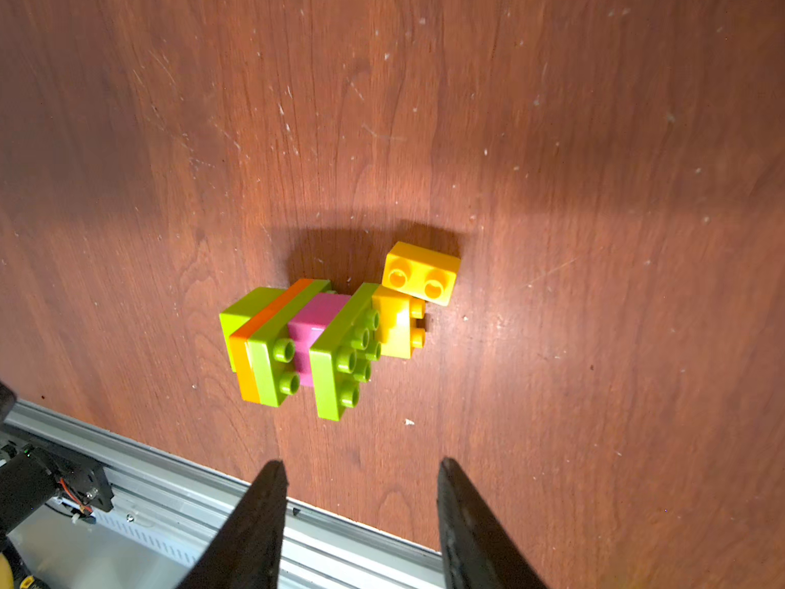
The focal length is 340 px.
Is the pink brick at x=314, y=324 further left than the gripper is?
yes
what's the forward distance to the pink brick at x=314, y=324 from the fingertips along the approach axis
In the gripper's forward direction, the gap from the tips to the pink brick at x=314, y=324 measures 7 centimeters.
